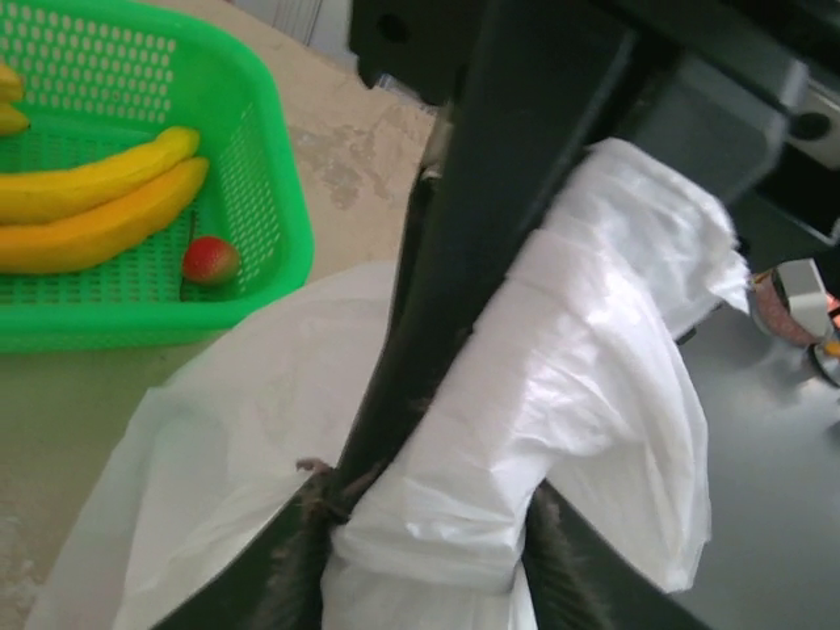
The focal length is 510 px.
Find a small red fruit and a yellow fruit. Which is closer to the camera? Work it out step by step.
Small red fruit: at (211, 259), depth ~ 35.7 cm
Yellow fruit: at (74, 243), depth ~ 32.1 cm
Comparison: 32.1 < 35.7
Answer: yellow fruit
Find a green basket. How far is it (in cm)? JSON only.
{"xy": [114, 71], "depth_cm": 38.4}
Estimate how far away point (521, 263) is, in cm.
7.1
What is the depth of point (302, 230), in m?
0.330
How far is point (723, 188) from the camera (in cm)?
6.7
